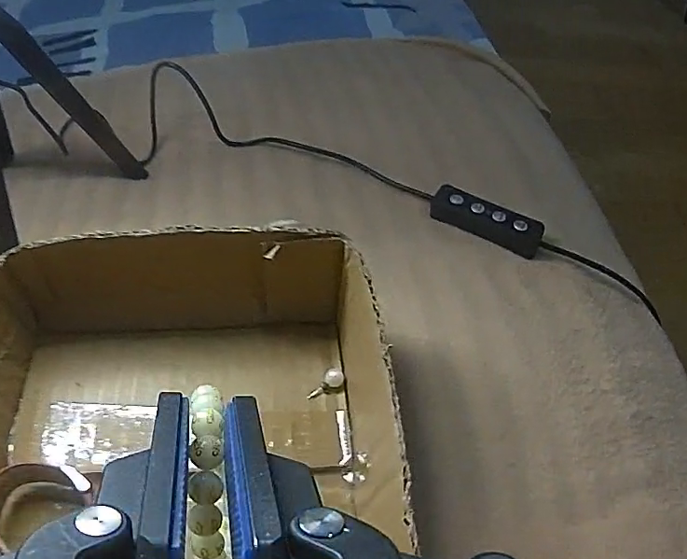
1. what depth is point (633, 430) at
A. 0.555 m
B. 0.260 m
B
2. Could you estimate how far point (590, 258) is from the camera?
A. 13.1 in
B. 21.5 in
A
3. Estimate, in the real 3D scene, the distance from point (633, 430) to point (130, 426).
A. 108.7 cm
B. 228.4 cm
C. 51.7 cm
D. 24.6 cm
D
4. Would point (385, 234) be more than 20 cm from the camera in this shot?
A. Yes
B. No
A
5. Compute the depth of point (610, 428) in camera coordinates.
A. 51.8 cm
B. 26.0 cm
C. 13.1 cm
B
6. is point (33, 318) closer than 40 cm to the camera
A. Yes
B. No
A
